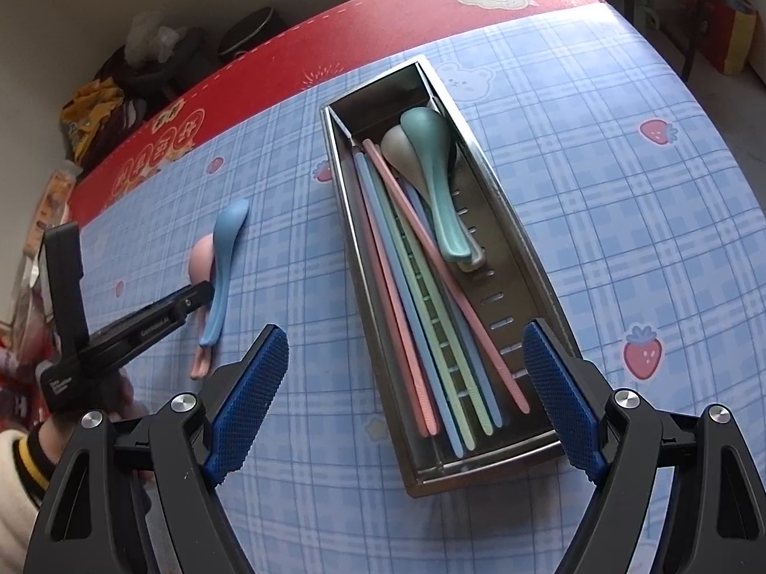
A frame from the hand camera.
[request] Before I pick it up, is the metal tray wider than 0.07 meters? Return JSON.
[reply] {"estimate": true}
[request] If you measured straight from the pink spoon @ 201,255 to the metal tray @ 521,435 with a ruler, what would you get, in m? Return JSON.
[reply] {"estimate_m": 0.295}
[request] Need the closer of the metal tray and the blue spoon @ 229,219 to the camera. Return JSON.
[reply] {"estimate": "metal tray"}
[request] distance from camera to the pink spoon @ 201,255, in m? Return JSON.
[reply] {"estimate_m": 0.292}
